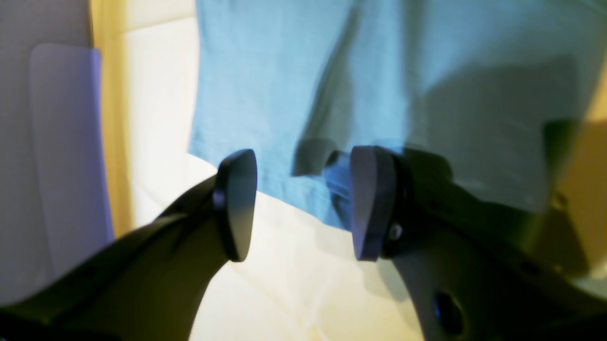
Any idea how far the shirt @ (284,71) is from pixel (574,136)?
14.6 cm
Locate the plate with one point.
can't see any plate
